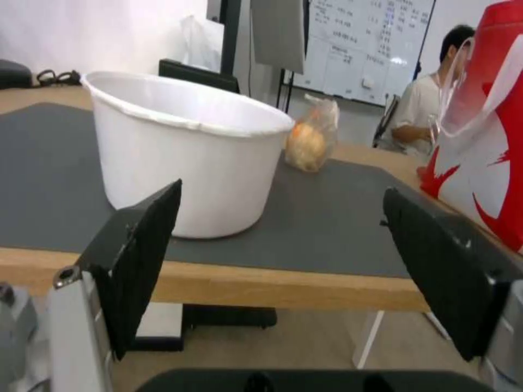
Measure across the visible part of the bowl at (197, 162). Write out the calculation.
Physical span ~ 18.4 cm
Edges: (97, 138), (272, 181)
Span in pixels = sqrt((272 - 97)**2 + (181 - 138)**2) = 180 px
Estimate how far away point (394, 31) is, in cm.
293.2
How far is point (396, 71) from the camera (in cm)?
311.0
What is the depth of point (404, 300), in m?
0.307
